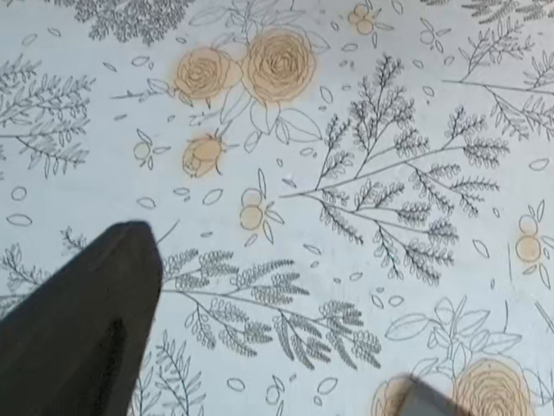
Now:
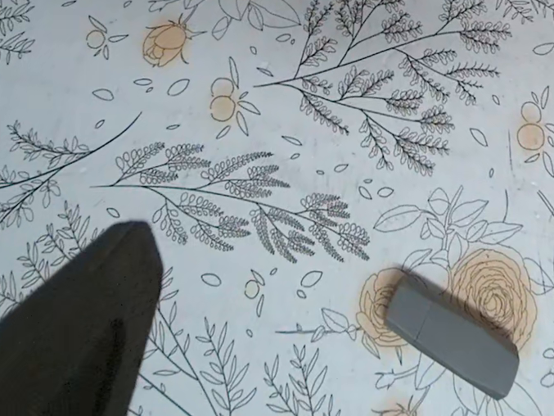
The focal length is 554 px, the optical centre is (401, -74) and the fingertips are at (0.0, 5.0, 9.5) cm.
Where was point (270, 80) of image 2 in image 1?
[294, 191]
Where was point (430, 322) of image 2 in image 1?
out of view
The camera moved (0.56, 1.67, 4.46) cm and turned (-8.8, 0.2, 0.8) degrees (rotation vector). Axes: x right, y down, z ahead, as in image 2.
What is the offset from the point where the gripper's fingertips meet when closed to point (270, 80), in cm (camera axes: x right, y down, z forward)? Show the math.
In image 1: (294, 191)
Lens distortion: small
Corrected for the turn = (294, 191) rotated by (8.8, -0.2, -0.8) degrees = (301, 94)
Disparity in x = 301 − 270 = 31 px
Pixels from centre = 301 − 401 = -100 px
Depth = (focal length × move right − pixels from centre × move ahead) ÷ disparity = (554 × 0.56 − (-100) × 4.46) ÷ 31 = (310.24 − (-446)) ÷ 31 = 756.24 ÷ 31 = 24.4 cm
Right of the camera ≈ -5.8 cm
Down from the camera ≈ 6.3 cm
From the fingertips = (right, down, depth) − fingertips = (-5.8, 6.3, 24.4) − (0.0, 5.0, 9.5) = (-5.8, 1.3, 14.9) cm
Between the fingers? no
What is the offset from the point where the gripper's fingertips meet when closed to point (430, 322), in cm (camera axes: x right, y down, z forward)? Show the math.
In image 1: out of view, so can't triangulate
Depth by eye ≈ 21.5 cm
Right of the camera ≈ 1.1 cm
Down from the camera ≈ 14.4 cm
From the fingertips = (right, down, depth) − fingertips = (1.1, 14.4, 21.5) − (0.0, 5.0, 9.5) = (1.1, 9.4, 12.0) cm
Between the fingers? no
